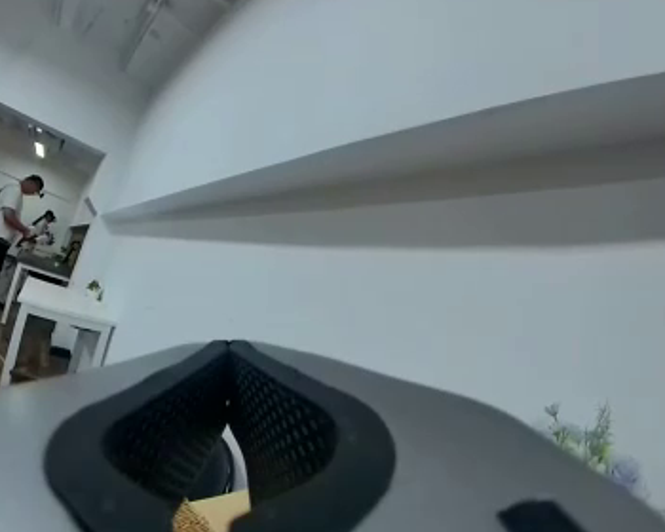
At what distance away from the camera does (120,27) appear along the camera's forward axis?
64.75 inches

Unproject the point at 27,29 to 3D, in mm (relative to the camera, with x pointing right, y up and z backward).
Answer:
(-2931, 2369, -1137)

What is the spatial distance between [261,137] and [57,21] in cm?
339.6

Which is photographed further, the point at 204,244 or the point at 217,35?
the point at 217,35

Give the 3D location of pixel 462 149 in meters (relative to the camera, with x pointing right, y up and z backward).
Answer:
(0.235, 0.189, -0.483)

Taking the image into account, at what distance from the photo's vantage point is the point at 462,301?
50.9cm

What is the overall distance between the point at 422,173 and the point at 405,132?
15.0 centimetres

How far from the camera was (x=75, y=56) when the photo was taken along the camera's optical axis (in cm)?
165.0

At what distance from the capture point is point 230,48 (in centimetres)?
112.3

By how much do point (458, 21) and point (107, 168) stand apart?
3151mm

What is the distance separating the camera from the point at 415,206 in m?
0.594

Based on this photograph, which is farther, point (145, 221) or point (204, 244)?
point (145, 221)

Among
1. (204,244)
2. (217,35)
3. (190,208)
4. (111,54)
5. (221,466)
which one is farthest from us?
(111,54)

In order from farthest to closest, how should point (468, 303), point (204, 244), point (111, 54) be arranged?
point (111, 54) → point (204, 244) → point (468, 303)

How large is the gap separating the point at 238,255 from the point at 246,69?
73.1 cm

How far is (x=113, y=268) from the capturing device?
6.044 feet

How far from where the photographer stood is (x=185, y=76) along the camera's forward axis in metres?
1.560

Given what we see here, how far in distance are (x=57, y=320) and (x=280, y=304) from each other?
1.427 metres

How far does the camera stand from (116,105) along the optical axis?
84.69 inches

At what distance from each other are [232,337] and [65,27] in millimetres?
3630

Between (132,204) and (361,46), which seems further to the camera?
(132,204)

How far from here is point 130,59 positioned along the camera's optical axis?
192.6cm

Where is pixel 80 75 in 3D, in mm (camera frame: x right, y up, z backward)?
(-2520, 1970, -1759)
